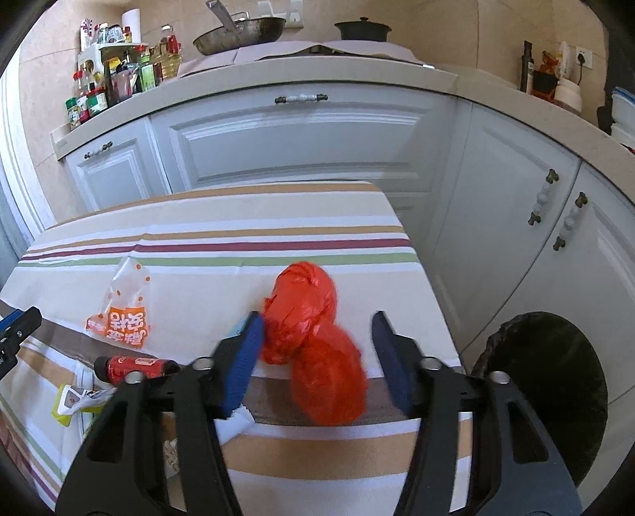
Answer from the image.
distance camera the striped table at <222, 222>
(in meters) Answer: About 0.251 m.
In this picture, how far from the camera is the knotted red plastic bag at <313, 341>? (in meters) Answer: About 0.107 m.
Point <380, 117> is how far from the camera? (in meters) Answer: About 0.528 m.
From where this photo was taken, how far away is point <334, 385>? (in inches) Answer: About 3.6 in.
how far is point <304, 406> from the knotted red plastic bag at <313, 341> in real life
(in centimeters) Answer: About 3.2 cm.
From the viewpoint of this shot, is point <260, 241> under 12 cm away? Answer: No.
